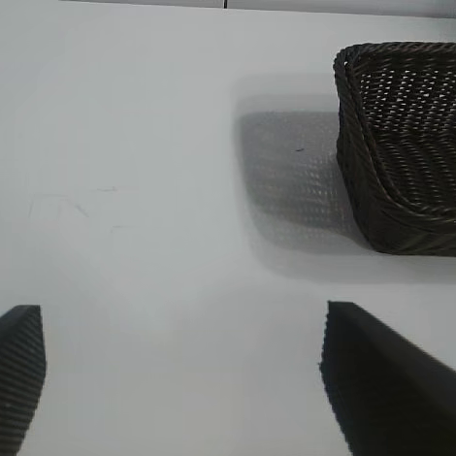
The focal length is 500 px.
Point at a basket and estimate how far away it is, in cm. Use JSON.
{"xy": [416, 136], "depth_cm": 50.2}
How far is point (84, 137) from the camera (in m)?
0.498
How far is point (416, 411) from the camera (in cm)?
8.3
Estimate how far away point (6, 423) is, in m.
0.098
